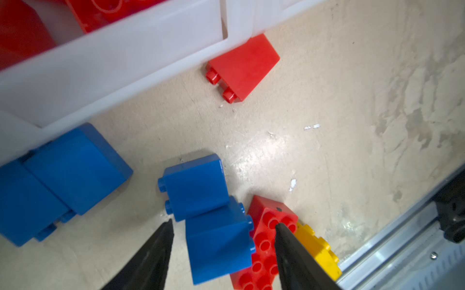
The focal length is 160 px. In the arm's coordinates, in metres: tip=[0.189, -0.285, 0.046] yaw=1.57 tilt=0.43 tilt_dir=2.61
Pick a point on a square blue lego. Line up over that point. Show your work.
Square blue lego: at (220, 242)
Going straight down, the gripper lands at: (222, 230)
Offset right in the image: about -0.002 m
Offset up in the image: about -0.008 m
Image right, in the arm's axes = (cos(yaw), sin(yaw)) = (cos(1.57), sin(1.57)) = (0.001, 1.000)
Image up, in the arm's axes = (-sin(yaw), cos(yaw)) = (-1.000, 0.001)
Move = offset right * image right + offset up * image up = -0.002 * (0.001, 1.000) + (-0.008) * (-1.000, 0.001) = (0.008, -0.002) m
Target = tip + move = (0.189, -0.285) + (0.008, -0.002) = (0.197, -0.287) m
Distance to move = sqrt(0.008^2 + (-0.002)^2) = 0.008 m
Lined up before the move (within 0.02 m)? 0.008 < 0.02, so yes
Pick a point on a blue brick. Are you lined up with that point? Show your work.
Blue brick: at (192, 181)
Going straight down, the gripper lands at: (222, 230)
Offset right in the image: about -0.017 m
Offset up in the image: about 0.024 m
Image right, in the arm's axes = (cos(yaw), sin(yaw)) = (cos(1.57), sin(1.57)) = (0.001, 1.000)
Image up, in the arm's axes = (-sin(yaw), cos(yaw)) = (-1.000, 0.001)
Move = offset right * image right + offset up * image up = -0.017 * (0.001, 1.000) + 0.024 * (-1.000, 0.001) = (-0.024, -0.017) m
Target = tip + move = (0.189, -0.285) + (-0.024, -0.017) = (0.165, -0.302) m
Distance to move = sqrt((-0.024)^2 + (-0.017)^2) = 0.029 m
Lined up (within 0.02 m)? 0.029 >= 0.02, so no
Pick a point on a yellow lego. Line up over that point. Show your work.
Yellow lego: at (317, 246)
Going straight down, the gripper lands at: (222, 230)
Offset right in the image: about 0.074 m
Offset up in the image: about -0.027 m
Image right, in the arm's axes = (cos(yaw), sin(yaw)) = (cos(1.57), sin(1.57)) = (0.001, 1.000)
Image up, in the arm's axes = (-sin(yaw), cos(yaw)) = (-1.000, 0.001)
Move = offset right * image right + offset up * image up = 0.074 * (0.001, 1.000) + (-0.027) * (-1.000, 0.001) = (0.027, 0.074) m
Target = tip + move = (0.189, -0.285) + (0.027, 0.074) = (0.216, -0.211) m
Distance to move = sqrt(0.027^2 + 0.074^2) = 0.079 m
Lined up before the move (within 0.02 m)? 0.079 >= 0.02, so no
